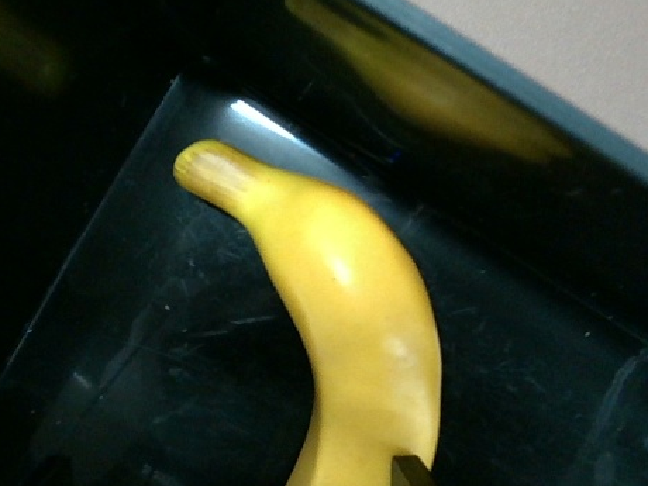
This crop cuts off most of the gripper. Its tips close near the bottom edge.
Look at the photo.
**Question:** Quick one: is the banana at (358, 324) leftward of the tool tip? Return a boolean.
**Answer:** false

